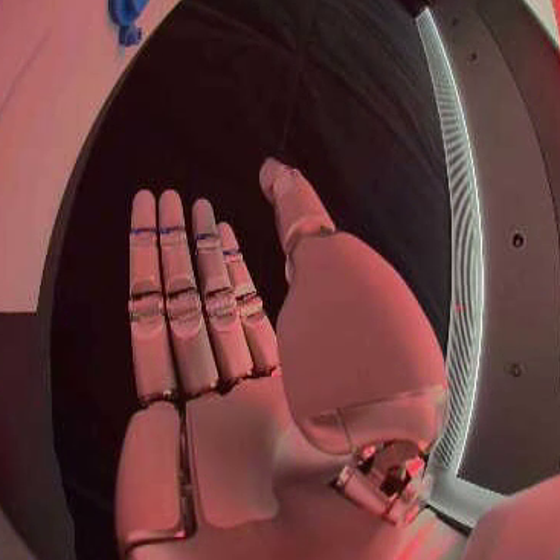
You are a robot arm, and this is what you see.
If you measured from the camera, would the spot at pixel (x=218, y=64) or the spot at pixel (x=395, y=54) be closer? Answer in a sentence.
Of the spot at pixel (x=218, y=64) and the spot at pixel (x=395, y=54), the lower depth value goes to the spot at pixel (x=218, y=64).

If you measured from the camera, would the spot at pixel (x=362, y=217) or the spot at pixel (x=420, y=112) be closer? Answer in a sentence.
Of the spot at pixel (x=362, y=217) and the spot at pixel (x=420, y=112), the lower depth value goes to the spot at pixel (x=362, y=217).

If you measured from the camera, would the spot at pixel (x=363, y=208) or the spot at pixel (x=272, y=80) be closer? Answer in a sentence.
Of the spot at pixel (x=363, y=208) and the spot at pixel (x=272, y=80), the lower depth value goes to the spot at pixel (x=272, y=80).

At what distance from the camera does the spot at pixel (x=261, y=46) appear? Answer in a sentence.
From the viewpoint of this photo, the spot at pixel (x=261, y=46) is 58.0cm away.

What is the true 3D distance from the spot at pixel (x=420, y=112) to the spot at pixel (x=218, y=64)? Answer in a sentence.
distance from the spot at pixel (x=420, y=112) to the spot at pixel (x=218, y=64) is roughly 145.6cm

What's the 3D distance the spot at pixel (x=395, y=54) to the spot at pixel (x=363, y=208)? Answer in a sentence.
The estimated distance from the spot at pixel (x=363, y=208) to the spot at pixel (x=395, y=54) is 127.0cm.

